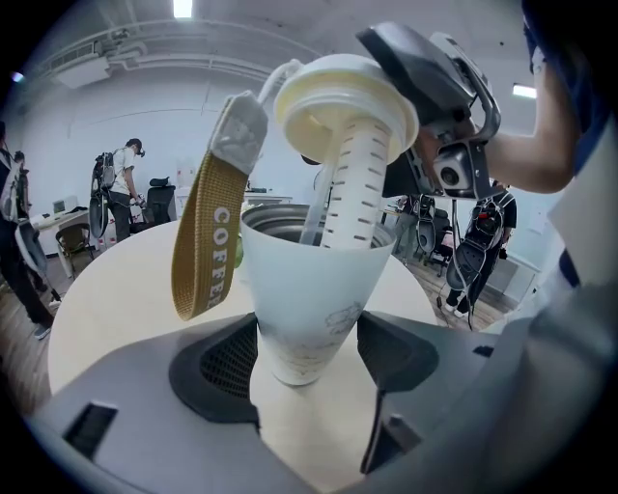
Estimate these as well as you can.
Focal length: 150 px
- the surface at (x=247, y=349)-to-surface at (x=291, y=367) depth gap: 22 millimetres
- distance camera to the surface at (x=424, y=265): 2438 millimetres
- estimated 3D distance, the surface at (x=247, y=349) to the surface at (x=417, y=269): 2999 millimetres
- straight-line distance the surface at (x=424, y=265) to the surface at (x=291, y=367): 3309 millimetres
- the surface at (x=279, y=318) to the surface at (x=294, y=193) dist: 2978 millimetres
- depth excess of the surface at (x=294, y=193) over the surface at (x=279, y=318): 2767 millimetres
